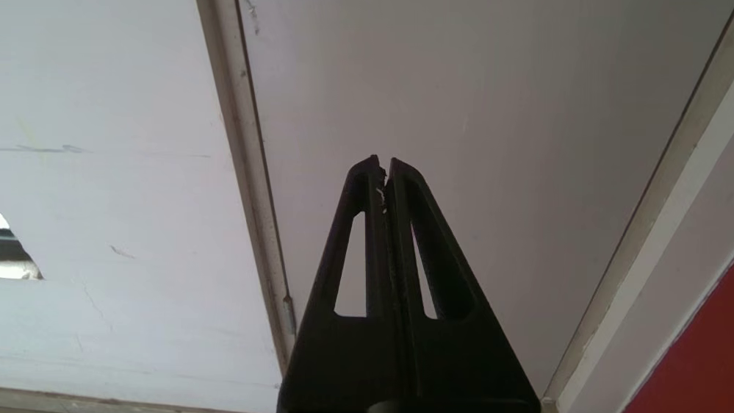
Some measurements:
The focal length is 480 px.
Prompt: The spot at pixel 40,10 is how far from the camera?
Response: About 48.9 cm.

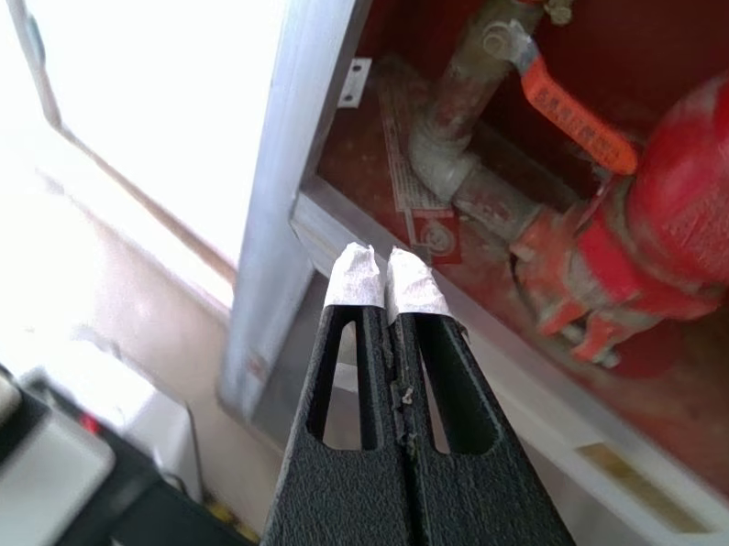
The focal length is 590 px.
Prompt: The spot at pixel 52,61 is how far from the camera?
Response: About 103.8 cm.

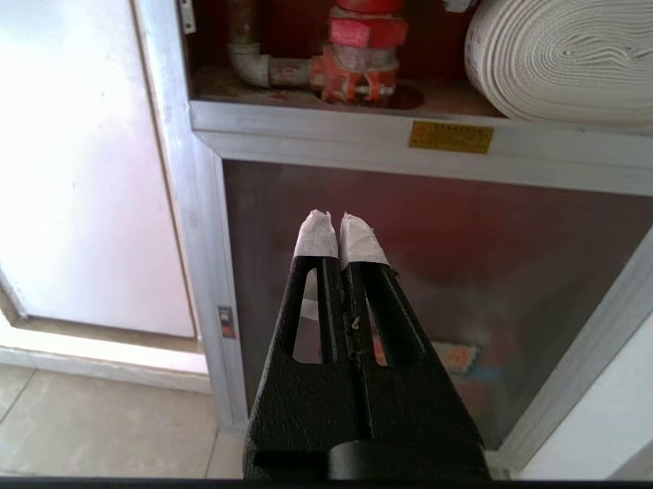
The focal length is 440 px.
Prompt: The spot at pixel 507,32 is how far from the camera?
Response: About 47.8 cm.

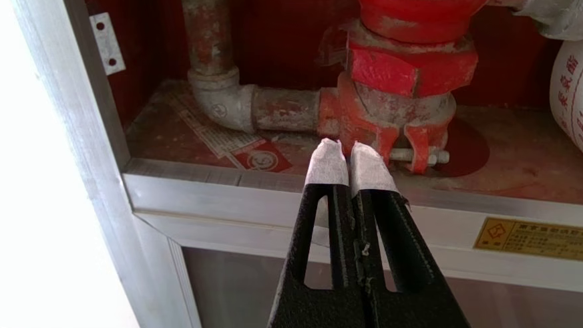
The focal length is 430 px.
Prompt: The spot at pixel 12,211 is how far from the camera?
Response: About 74.2 cm.

